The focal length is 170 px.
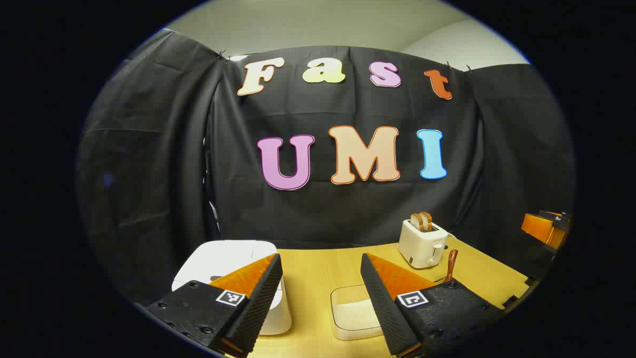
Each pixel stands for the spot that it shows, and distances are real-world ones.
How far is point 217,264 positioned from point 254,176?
1.780 ft

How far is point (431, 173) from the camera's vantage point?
693 mm

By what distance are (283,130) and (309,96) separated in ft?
0.77

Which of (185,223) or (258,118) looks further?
(258,118)

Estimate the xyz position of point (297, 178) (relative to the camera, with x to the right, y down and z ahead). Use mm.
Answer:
(-96, -3, 791)

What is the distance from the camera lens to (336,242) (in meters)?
0.78

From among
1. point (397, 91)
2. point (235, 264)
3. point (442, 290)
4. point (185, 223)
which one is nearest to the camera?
point (442, 290)

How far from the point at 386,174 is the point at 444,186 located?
1.096 ft

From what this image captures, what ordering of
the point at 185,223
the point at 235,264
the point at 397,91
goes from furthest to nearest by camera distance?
the point at 397,91, the point at 185,223, the point at 235,264

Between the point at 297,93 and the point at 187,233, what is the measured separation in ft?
3.13

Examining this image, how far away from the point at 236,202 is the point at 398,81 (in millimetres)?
1127

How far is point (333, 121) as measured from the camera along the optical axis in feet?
2.46

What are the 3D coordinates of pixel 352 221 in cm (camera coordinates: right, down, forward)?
(16.3, 23.3, 77.3)

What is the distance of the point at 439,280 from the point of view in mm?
355

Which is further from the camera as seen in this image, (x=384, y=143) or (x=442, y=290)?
(x=384, y=143)

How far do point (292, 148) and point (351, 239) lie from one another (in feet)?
1.90

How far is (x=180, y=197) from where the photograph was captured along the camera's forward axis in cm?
58.6

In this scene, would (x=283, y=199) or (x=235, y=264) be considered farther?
(x=283, y=199)

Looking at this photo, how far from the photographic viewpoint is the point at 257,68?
78.9cm

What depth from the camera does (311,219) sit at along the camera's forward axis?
79.1 centimetres

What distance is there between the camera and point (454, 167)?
670 millimetres

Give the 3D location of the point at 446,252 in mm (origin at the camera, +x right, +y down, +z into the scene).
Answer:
(558, 359, 513)

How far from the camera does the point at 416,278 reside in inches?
3.23
